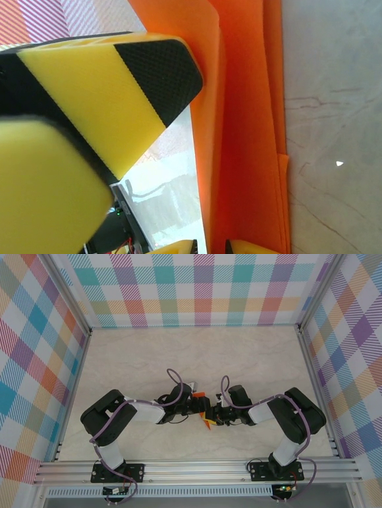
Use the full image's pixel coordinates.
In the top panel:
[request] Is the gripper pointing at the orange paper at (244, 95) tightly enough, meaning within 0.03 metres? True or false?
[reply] false
